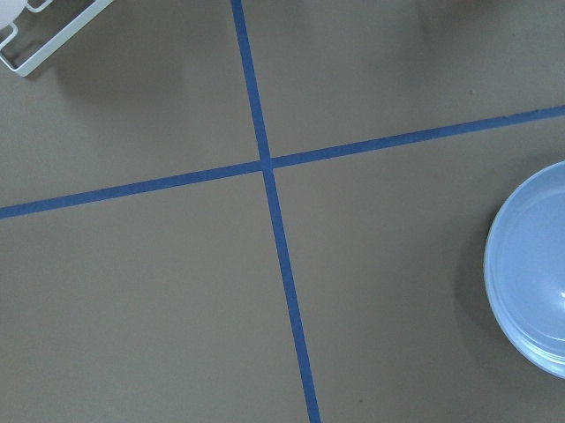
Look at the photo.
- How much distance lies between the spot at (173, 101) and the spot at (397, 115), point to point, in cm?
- ~21.0 cm
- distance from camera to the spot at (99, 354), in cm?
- ~36.8 cm
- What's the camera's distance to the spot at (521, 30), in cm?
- ~39.5 cm
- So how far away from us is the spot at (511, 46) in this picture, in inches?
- ~15.5 in
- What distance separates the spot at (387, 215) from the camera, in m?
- ~0.383 m
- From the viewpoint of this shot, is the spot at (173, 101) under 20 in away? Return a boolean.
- true
